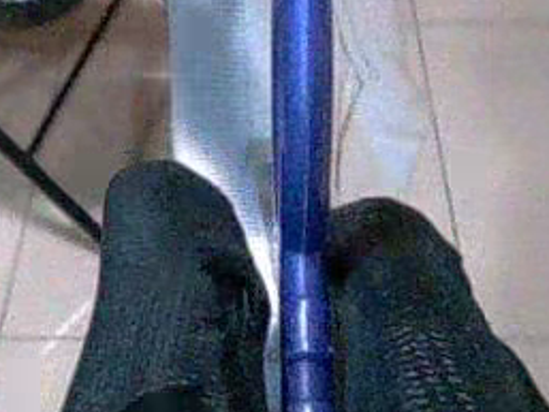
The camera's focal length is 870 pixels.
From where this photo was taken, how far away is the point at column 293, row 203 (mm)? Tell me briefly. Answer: Along the camera's viewing axis, the point at column 293, row 203 is 93 millimeters out.
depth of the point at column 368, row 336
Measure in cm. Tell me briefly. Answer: The estimated depth of the point at column 368, row 336 from the camera is 7.4 centimeters.
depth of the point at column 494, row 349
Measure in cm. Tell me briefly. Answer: The camera is separated from the point at column 494, row 349 by 7.2 centimeters.
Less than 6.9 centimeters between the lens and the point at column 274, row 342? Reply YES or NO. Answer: NO.
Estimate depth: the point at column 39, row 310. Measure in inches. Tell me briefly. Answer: The estimated depth of the point at column 39, row 310 from the camera is 40.0 inches.
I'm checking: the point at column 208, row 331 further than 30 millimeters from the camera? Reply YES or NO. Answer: YES.
